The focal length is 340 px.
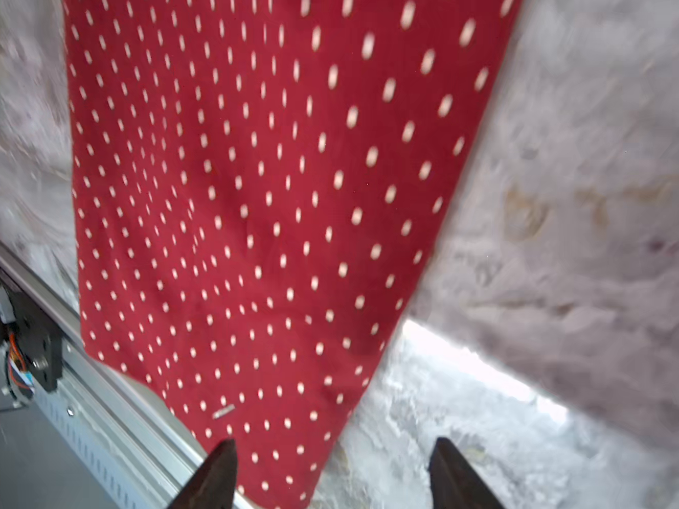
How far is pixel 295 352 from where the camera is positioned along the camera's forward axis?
163mm

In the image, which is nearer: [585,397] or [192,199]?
[585,397]

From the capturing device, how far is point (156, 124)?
7.30 inches

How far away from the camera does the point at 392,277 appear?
13.6 cm

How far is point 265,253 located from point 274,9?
0.09m

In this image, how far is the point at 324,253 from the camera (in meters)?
0.14

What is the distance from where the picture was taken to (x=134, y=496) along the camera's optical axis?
0.28m

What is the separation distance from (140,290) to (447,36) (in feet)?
0.70

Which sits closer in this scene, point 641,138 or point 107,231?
point 641,138

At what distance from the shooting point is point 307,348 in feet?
0.52

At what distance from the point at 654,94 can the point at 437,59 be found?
0.06 m

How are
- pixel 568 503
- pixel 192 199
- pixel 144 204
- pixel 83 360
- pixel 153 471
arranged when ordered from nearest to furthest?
pixel 568 503
pixel 192 199
pixel 144 204
pixel 153 471
pixel 83 360

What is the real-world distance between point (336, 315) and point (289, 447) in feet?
0.26

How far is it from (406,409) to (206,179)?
0.14 metres

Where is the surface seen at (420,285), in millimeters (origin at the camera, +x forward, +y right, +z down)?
(138, 32, 12)

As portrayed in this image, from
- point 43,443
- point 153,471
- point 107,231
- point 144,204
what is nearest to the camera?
point 144,204

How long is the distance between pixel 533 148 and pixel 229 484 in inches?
5.05

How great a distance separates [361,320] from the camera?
0.474ft

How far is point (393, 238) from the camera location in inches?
5.20

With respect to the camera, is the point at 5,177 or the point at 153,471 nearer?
the point at 153,471

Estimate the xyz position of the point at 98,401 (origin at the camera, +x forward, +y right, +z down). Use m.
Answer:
(0.292, -0.212, 0.121)

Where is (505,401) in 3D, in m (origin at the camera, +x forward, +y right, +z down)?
(0.128, 0.061, 0.051)

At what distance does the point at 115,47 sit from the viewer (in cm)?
18.9
